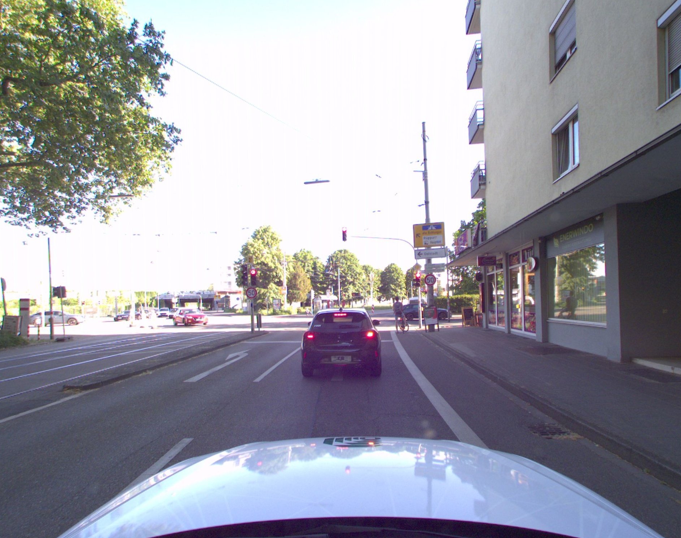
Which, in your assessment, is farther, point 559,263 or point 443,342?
point 443,342

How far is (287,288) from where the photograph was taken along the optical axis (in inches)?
2183

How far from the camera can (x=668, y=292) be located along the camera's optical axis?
681 centimetres

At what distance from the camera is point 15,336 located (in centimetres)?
1606

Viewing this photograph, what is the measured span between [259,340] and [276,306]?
139 feet

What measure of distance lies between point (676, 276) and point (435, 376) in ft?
16.8

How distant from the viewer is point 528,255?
1171 centimetres

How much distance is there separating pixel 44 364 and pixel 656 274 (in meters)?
15.2

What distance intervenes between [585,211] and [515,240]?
3.52m

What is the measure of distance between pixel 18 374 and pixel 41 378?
113cm

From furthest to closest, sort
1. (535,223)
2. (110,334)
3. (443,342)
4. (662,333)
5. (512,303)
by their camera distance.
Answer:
(110,334) → (512,303) → (443,342) → (535,223) → (662,333)

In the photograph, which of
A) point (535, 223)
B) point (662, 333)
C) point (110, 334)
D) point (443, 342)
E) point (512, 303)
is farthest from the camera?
point (110, 334)

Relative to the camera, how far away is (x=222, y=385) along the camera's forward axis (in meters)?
6.54

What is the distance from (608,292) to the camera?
285 inches

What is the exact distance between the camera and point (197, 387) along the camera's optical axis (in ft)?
21.1

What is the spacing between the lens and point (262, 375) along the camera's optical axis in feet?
24.3

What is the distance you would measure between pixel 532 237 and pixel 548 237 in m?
0.50

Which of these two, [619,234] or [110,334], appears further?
[110,334]

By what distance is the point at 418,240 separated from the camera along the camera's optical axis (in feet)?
58.2

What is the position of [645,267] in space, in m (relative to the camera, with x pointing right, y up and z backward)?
(6.10, 0.02, -6.92)

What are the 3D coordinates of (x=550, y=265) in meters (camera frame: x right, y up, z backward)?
(6.35, 0.06, -10.47)

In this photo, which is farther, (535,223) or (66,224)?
(66,224)

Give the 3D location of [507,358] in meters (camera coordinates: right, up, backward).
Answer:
(3.92, -2.08, -7.97)
